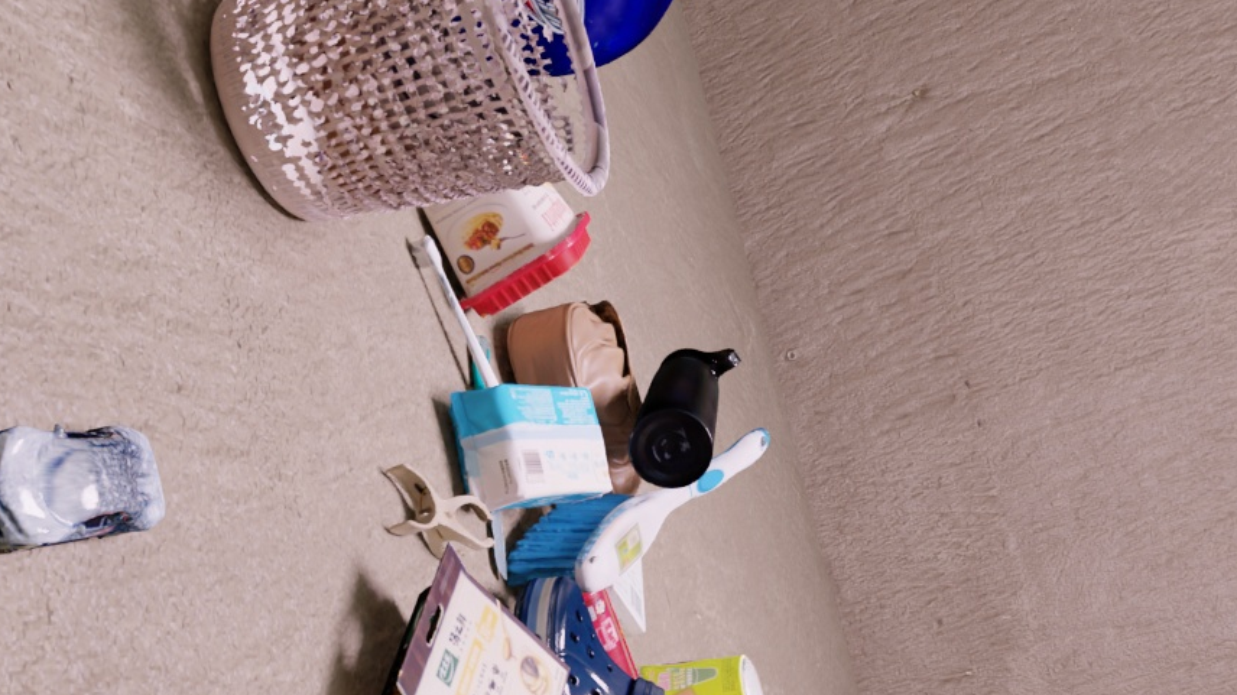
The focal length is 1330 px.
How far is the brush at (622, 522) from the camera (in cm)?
111.7
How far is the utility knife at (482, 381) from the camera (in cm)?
104.9
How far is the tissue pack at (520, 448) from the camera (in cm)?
101.7
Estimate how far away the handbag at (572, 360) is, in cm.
119.9
